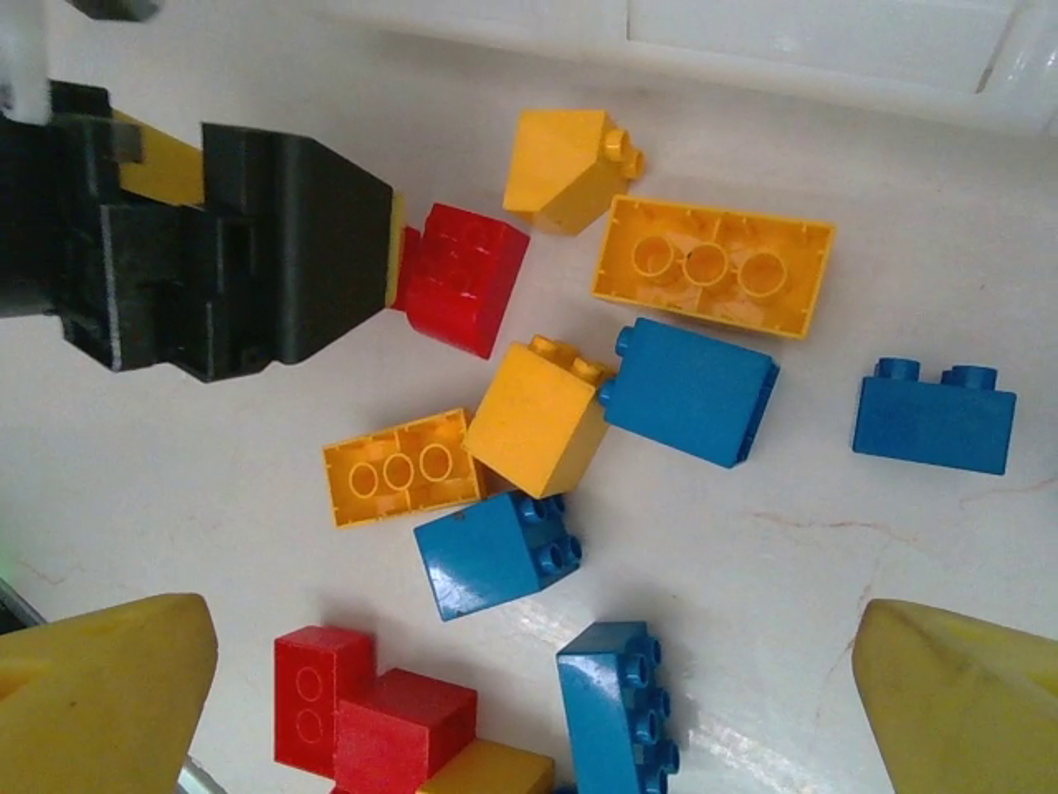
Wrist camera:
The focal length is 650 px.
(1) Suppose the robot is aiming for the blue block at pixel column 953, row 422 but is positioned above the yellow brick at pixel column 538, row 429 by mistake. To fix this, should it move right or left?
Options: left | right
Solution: right
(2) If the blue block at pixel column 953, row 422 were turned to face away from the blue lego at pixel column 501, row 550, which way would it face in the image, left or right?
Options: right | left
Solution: right
